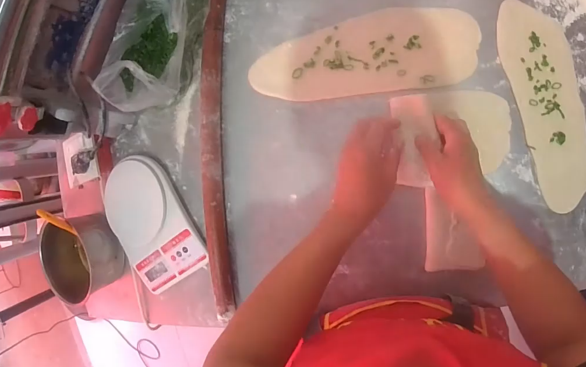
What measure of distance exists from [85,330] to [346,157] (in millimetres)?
1910

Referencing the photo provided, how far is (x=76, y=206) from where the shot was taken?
2.095ft

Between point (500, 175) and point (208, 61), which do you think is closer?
point (500, 175)

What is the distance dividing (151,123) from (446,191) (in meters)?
0.47

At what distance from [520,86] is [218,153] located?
0.45 meters

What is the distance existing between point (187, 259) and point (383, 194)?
0.34m

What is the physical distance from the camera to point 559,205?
42.2 cm

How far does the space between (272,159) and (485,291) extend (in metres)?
0.38

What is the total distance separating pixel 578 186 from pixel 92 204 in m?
0.87

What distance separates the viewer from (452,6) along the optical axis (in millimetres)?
435

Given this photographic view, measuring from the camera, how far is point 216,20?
1.627 ft

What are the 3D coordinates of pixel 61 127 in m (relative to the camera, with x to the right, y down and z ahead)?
(-0.322, -0.075, 0.409)

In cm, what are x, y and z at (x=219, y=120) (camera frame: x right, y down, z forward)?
(-11.1, -9.3, 52.2)

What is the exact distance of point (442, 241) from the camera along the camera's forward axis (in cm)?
45.2

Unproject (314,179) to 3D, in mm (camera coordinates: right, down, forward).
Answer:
(30, -6, 504)

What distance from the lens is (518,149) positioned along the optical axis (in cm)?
42.9

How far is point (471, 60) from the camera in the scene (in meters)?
0.43

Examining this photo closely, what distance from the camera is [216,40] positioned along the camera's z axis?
50.1cm

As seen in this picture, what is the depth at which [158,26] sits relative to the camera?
538 millimetres
